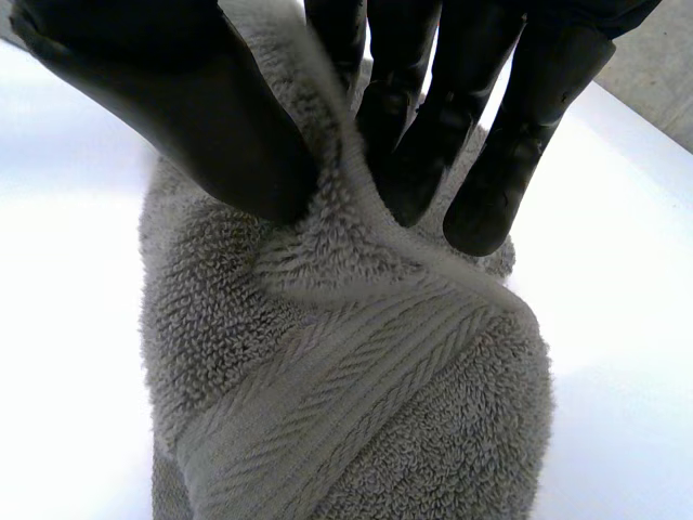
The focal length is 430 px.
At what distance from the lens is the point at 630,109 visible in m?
0.591

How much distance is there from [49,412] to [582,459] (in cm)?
22.1

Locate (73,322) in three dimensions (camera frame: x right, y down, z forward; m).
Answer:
(-0.107, 0.026, 0.168)

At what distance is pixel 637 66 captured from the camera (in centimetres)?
57.9

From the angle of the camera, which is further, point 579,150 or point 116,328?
point 579,150

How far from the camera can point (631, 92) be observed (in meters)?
0.589

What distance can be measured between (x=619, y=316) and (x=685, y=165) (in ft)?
1.191

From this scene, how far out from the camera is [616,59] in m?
0.597

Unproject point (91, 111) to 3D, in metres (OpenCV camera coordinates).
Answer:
(-0.143, -0.083, 0.241)

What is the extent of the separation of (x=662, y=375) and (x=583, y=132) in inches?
12.87

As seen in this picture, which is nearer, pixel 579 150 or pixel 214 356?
pixel 214 356

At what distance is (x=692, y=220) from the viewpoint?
0.419 metres

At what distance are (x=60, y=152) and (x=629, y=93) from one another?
685 millimetres

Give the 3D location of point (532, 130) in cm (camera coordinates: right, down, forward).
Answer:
(5.0, -3.3, 11.2)

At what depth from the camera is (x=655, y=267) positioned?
34.0 cm

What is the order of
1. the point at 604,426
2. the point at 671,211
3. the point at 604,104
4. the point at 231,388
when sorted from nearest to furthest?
1. the point at 231,388
2. the point at 604,426
3. the point at 671,211
4. the point at 604,104

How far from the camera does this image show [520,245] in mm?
306

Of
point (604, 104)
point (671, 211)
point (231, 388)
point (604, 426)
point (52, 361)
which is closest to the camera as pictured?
point (231, 388)

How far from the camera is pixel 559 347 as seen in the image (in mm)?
244

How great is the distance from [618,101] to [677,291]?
15.51 inches

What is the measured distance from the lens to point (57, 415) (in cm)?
14.7

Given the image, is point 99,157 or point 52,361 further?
point 99,157

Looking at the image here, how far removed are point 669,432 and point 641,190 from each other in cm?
29.8
